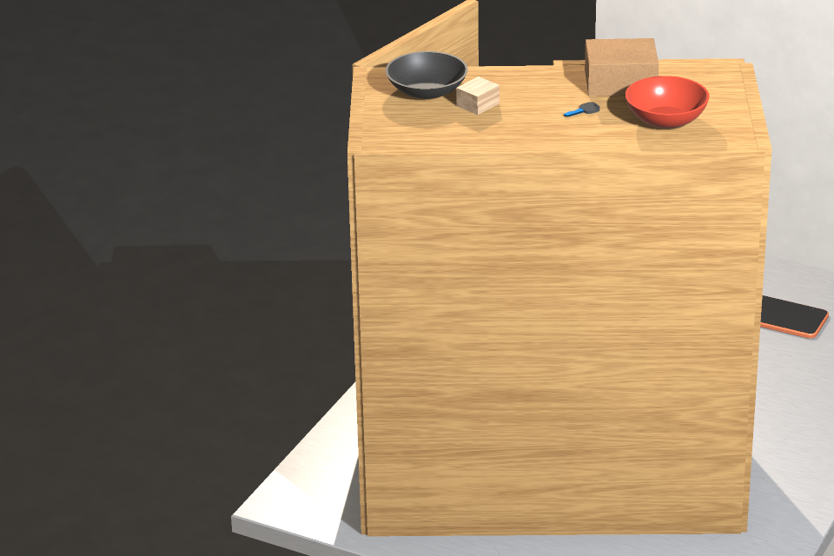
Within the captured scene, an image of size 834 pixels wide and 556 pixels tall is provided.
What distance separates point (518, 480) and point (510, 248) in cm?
34.9

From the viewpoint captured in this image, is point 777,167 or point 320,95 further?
point 320,95

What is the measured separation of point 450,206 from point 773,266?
95.7 cm

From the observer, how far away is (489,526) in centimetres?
324.6

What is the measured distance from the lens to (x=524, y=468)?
10.485 ft

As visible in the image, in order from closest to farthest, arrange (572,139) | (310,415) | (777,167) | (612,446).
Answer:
(572,139) → (612,446) → (777,167) → (310,415)

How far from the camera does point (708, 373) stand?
122.66 inches

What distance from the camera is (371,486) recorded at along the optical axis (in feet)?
10.542

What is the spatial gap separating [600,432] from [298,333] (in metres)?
2.077

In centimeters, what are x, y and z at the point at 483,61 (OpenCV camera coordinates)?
(16.5, -53.8, 622.0)

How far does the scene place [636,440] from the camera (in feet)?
10.403

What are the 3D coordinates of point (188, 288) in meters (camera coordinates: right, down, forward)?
(-0.486, 0.023, 5.339)

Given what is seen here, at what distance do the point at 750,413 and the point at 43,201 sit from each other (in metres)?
2.834

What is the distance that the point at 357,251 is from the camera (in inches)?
119.34

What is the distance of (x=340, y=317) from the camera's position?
5.232 metres

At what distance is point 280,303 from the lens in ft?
17.330

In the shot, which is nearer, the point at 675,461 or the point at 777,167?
the point at 675,461
